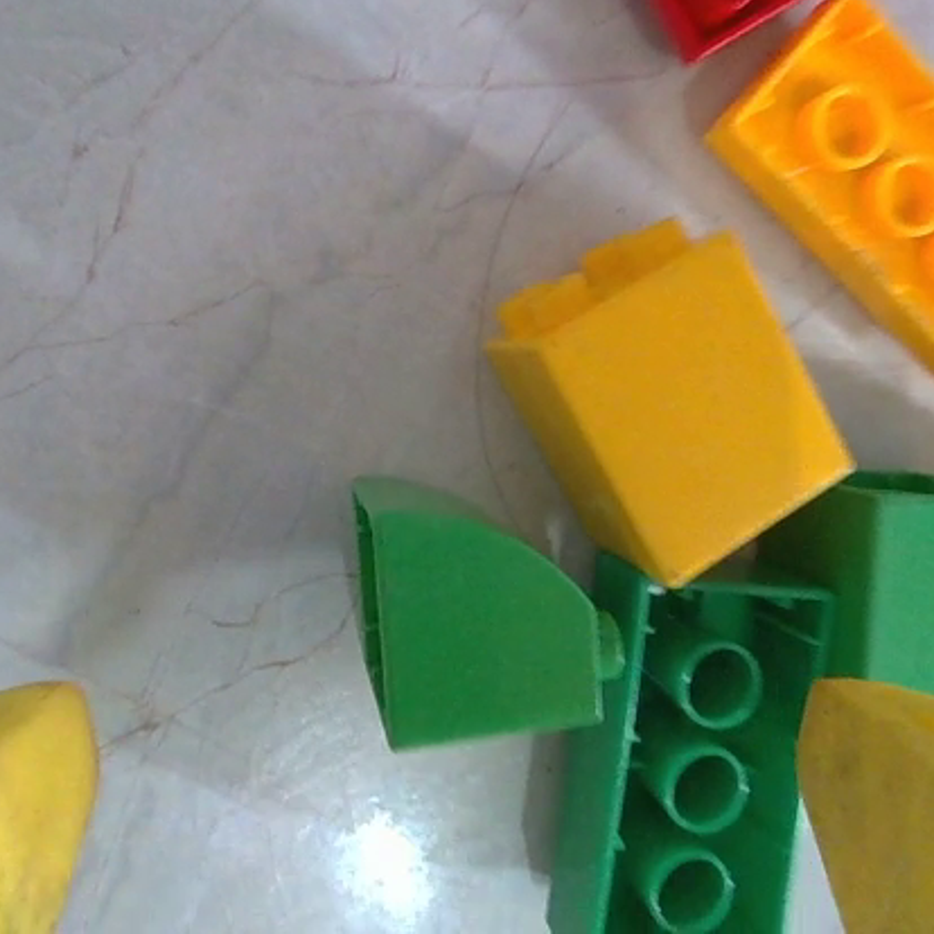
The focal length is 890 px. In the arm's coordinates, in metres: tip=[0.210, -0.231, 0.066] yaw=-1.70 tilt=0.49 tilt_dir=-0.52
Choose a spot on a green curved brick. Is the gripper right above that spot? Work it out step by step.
Green curved brick: at (474, 619)
Where the gripper would land: (413, 670)
Offset right in the image: about 0.008 m
Offset up in the image: about 0.006 m
Image right, in the arm's axes = (cos(yaw), sin(yaw)) = (cos(-1.70), sin(-1.70)) = (-0.129, -0.992)
Image up, in the arm's axes = (-sin(yaw), cos(yaw)) = (0.992, -0.129)
Move = offset right * image right + offset up * image up = 0.008 * (-0.129, -0.992) + 0.006 * (0.992, -0.129) = (0.005, -0.009) m
New position = tip + move = (0.210, -0.231) + (0.005, -0.009) = (0.215, -0.240) m
Length of the move = sqrt(0.005^2 + (-0.009)^2) = 0.010 m
Lined up (within 0.02 m)? 0.010 < 0.02, so yes
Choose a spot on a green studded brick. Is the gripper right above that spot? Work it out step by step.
Green studded brick: at (689, 799)
Where the gripper would land: (413, 670)
Offset right in the image: about 0.044 m
Offset up in the image: about -0.027 m
Image right, in the arm's axes = (cos(yaw), sin(yaw)) = (cos(-1.70), sin(-1.70)) = (-0.129, -0.992)
Image up, in the arm's axes = (-sin(yaw), cos(yaw)) = (0.992, -0.129)
Move = offset right * image right + offset up * image up = 0.044 * (-0.129, -0.992) + (-0.027) * (0.992, -0.129) = (-0.032, -0.040) m
New position = tip + move = (0.210, -0.231) + (-0.032, -0.040) = (0.178, -0.271) m
Length of the move = sqrt((-0.032)^2 + (-0.040)^2) = 0.051 m
Lined up (within 0.02 m)? 0.051 >= 0.02, so no
